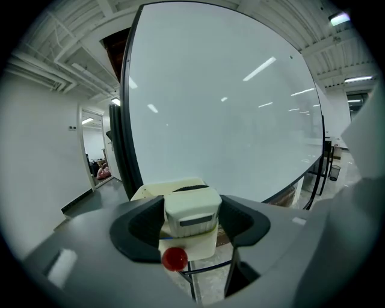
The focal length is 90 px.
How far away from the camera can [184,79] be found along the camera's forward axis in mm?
153

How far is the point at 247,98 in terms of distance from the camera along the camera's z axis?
177 millimetres

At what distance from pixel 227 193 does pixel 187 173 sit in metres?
0.111

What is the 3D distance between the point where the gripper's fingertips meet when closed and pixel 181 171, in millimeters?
74

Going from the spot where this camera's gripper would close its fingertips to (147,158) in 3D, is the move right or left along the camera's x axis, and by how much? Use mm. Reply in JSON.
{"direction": "left", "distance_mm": 94}

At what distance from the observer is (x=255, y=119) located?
18.6 centimetres

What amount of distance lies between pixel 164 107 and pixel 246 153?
0.668ft

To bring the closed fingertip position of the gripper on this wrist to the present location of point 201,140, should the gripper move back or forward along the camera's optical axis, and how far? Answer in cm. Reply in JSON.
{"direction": "forward", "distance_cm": 6.4}

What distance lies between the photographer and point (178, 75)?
0.150m

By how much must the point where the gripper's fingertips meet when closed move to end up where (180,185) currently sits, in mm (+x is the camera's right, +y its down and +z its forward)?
(-31, 11, 58)

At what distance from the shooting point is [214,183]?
0.191m

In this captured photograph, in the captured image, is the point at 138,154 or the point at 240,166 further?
the point at 240,166

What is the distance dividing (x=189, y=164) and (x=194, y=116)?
0.094 meters

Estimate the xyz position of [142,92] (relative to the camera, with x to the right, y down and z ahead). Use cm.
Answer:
(-9.5, -11.7, 14.5)

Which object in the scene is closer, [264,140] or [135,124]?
[135,124]

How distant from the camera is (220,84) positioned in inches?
6.46

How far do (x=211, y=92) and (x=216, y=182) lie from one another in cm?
19.4

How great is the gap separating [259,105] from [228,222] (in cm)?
25.6

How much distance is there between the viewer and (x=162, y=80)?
5.78 inches

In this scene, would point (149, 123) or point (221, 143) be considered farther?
point (221, 143)

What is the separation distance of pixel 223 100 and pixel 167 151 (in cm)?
15.7

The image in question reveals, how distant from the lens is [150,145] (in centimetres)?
16.1

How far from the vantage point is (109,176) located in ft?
7.770

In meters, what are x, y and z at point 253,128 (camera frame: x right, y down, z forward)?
(0.147, -0.057, 0.188)

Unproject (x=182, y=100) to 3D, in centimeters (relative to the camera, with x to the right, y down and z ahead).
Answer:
(-1.9, -10.0, 15.9)
